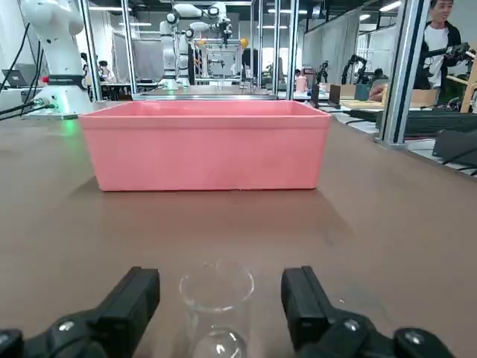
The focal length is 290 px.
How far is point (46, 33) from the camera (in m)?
0.942
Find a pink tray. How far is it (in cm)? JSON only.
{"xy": [158, 145], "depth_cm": 36.4}
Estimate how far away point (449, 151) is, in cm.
54.8
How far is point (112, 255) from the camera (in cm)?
25.2
